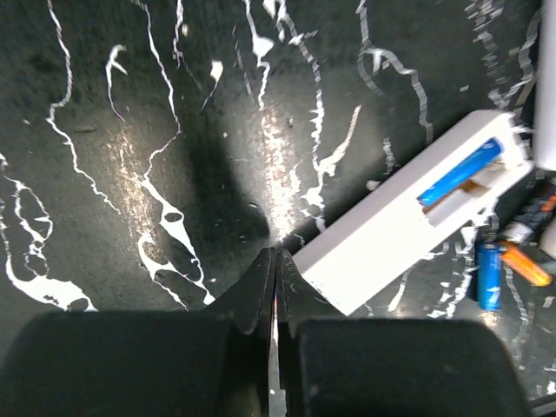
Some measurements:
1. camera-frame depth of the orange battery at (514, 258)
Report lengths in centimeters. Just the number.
19.5
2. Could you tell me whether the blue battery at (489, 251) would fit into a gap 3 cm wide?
Yep
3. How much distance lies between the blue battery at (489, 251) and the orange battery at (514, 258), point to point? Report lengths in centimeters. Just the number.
2.0
